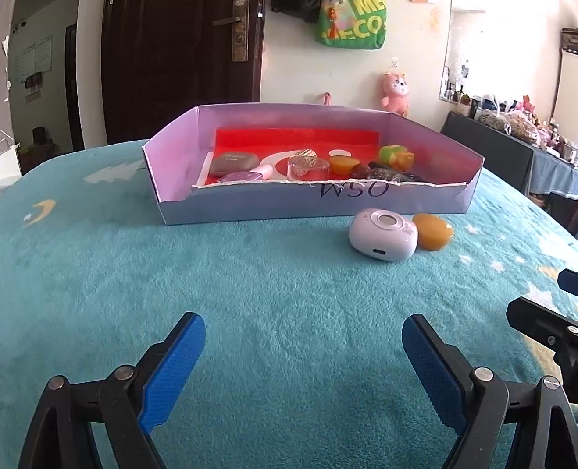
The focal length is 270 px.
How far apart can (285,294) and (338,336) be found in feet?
0.14

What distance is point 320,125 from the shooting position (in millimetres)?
386

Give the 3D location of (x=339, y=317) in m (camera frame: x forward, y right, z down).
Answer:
(0.141, 0.027, 0.045)

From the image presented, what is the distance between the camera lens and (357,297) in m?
0.15

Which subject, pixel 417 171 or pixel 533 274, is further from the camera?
pixel 417 171

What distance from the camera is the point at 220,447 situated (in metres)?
0.08

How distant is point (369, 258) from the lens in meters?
0.18

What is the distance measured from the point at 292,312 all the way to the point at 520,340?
0.501 ft

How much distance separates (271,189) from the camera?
0.630ft

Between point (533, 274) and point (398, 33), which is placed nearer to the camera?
point (533, 274)

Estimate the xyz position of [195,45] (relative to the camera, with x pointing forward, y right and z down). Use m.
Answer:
(0.807, -0.365, -0.724)

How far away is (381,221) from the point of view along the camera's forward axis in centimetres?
18.3

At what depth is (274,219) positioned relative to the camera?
0.728ft

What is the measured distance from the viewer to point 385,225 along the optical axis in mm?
180

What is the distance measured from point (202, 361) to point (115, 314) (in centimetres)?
6.4

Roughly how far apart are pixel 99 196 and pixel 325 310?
0.906 ft

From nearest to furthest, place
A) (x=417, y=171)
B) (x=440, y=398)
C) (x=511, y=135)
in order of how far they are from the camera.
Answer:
(x=440, y=398)
(x=417, y=171)
(x=511, y=135)

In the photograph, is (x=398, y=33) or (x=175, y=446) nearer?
(x=175, y=446)

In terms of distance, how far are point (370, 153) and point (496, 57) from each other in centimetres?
175.2

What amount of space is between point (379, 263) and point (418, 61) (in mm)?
1495

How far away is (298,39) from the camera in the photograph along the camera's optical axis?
103.7 cm

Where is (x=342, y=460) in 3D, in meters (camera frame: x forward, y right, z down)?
(0.078, 0.020, 0.089)

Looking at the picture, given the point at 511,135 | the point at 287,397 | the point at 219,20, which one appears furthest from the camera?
the point at 511,135
